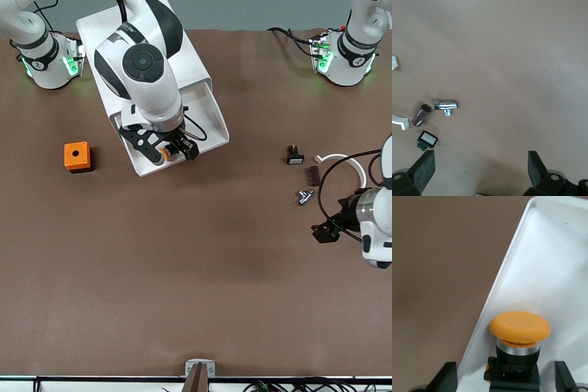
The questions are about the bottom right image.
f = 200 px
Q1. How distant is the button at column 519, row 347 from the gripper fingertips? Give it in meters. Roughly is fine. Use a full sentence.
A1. The straight-line distance between the gripper tips and the button at column 519, row 347 is 0.05m.

